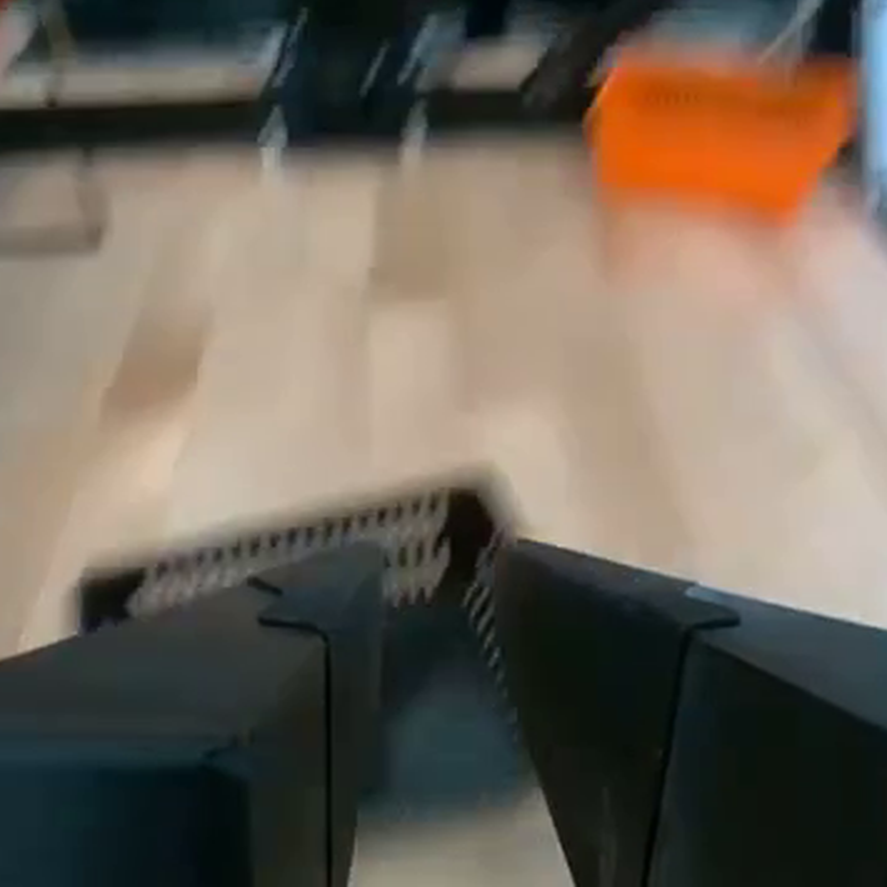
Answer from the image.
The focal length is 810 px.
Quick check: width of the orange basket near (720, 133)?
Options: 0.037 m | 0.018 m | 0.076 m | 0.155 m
0.155 m
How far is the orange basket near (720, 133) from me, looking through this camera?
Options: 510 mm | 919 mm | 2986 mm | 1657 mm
510 mm
